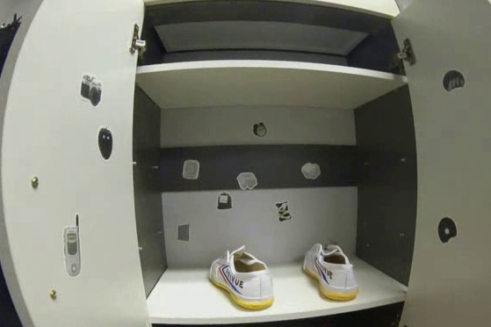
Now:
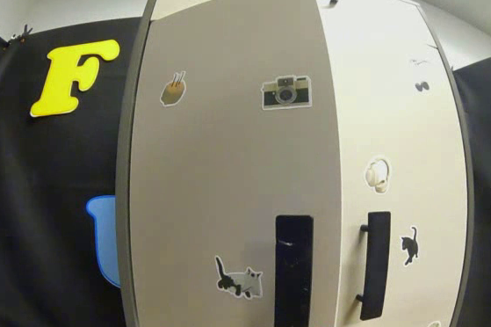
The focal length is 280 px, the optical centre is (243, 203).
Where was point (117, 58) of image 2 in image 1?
hidden
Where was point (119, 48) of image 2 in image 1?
hidden
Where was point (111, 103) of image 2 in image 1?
hidden
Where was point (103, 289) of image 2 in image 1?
hidden
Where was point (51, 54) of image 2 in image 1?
hidden
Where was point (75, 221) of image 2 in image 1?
hidden
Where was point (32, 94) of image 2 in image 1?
hidden
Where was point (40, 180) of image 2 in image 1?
hidden
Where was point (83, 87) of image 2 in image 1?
hidden
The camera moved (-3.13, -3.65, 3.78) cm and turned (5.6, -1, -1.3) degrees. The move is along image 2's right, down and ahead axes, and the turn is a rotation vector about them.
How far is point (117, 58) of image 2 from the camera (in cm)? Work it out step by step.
Same point in image 1: hidden, so can't triangulate
Depth ≈ 73.7 cm
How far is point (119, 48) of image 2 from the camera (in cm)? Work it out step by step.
Same point in image 1: hidden, so can't triangulate
Depth ≈ 73.7 cm
